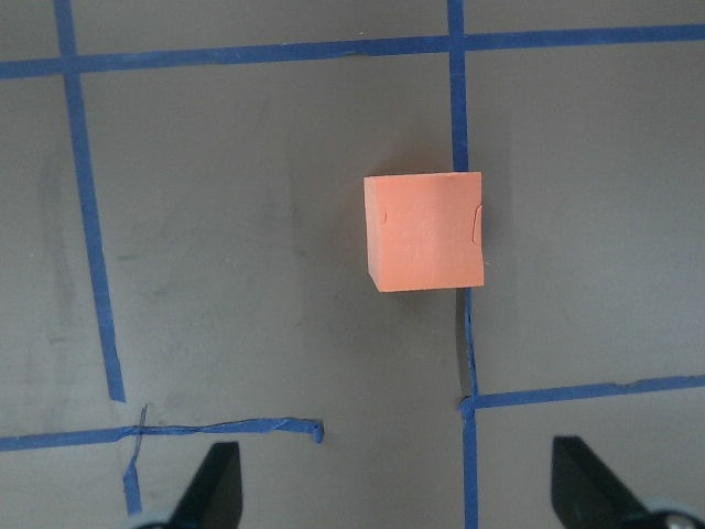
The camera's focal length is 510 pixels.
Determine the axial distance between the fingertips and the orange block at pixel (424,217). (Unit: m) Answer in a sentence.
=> The gripper's remaining advance to be level with the orange block at pixel (424,217) is 0.12 metres.
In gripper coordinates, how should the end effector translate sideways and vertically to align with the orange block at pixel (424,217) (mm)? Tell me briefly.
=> You'd move 24 millimetres right and 72 millimetres up.
